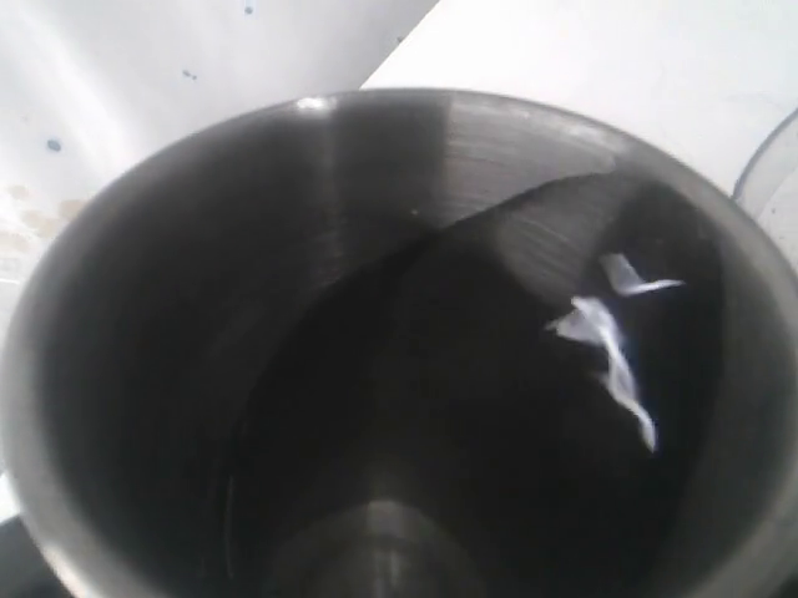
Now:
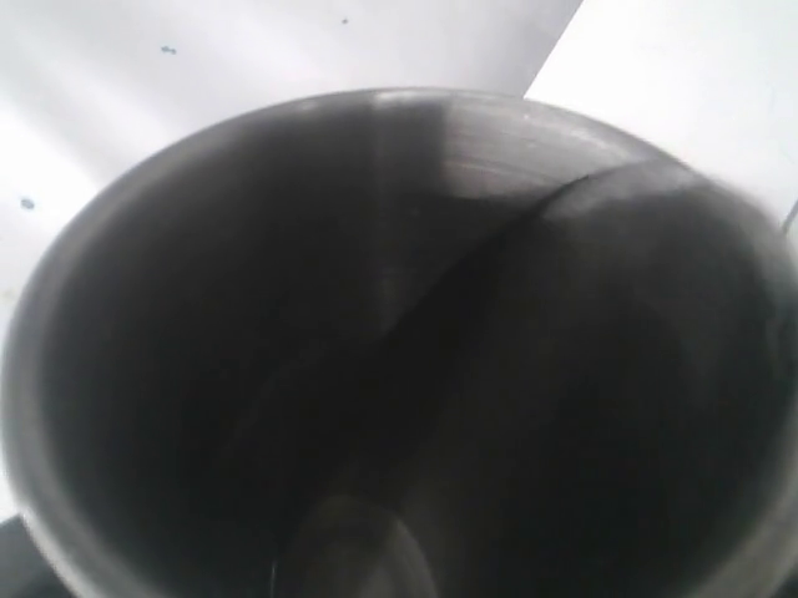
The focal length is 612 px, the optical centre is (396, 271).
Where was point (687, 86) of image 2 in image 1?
[573, 50]
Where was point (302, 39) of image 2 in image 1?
out of view
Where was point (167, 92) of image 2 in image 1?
out of view
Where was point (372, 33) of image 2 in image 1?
out of view
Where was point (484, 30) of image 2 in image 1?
out of view
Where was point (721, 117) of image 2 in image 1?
[600, 86]
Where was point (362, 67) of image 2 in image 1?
out of view
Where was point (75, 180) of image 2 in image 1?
out of view
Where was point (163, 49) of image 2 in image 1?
out of view
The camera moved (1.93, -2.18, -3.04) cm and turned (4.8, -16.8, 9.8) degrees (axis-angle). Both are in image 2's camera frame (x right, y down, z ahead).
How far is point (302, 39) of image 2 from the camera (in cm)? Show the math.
Same point in image 1: out of view, so can't triangulate
Depth ≈ 49.7 cm
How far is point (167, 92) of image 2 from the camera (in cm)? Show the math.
Same point in image 1: out of view, so can't triangulate
Depth ≈ 48.5 cm
